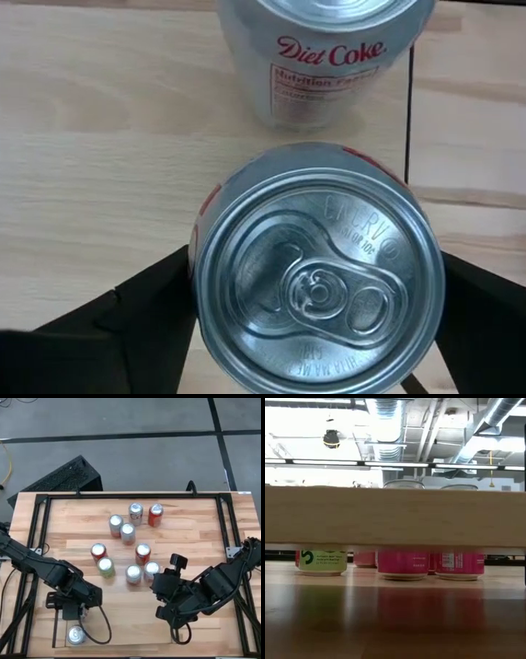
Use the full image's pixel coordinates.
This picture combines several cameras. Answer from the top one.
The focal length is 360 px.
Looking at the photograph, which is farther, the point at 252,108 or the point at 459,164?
the point at 459,164

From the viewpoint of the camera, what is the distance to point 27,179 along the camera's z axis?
8.36 inches

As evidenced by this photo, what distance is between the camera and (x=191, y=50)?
0.678ft

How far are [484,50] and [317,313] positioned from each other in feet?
0.76

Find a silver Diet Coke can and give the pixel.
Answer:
(318,272)

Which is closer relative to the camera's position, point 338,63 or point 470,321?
point 470,321

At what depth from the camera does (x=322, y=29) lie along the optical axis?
0.08 meters

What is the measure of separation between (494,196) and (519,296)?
0.19 meters

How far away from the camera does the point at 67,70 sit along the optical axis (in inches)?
8.36

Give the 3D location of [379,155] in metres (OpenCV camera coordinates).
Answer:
(0.065, -0.023, 0.194)

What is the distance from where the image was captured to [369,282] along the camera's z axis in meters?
0.08

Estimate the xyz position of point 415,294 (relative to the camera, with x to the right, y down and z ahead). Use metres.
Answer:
(0.035, 0.022, 0.079)

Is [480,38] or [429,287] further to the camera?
[480,38]

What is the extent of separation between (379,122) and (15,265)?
0.744 ft

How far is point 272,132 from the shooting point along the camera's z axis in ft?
0.66

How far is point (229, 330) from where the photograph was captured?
0.265 feet

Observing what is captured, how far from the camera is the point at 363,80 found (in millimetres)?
115

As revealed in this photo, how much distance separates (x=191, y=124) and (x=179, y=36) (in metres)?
0.05
